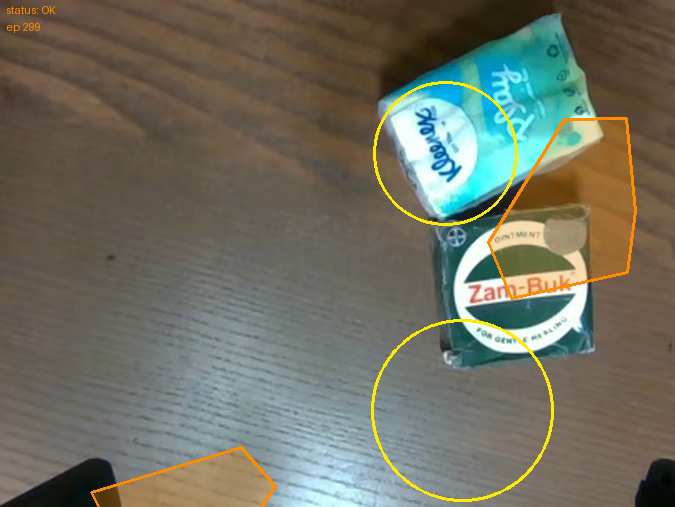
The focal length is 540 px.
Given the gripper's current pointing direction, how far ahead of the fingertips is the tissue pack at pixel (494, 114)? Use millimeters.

142

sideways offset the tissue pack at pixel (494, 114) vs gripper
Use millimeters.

46 to the right

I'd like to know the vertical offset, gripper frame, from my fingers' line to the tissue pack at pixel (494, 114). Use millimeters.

47 up

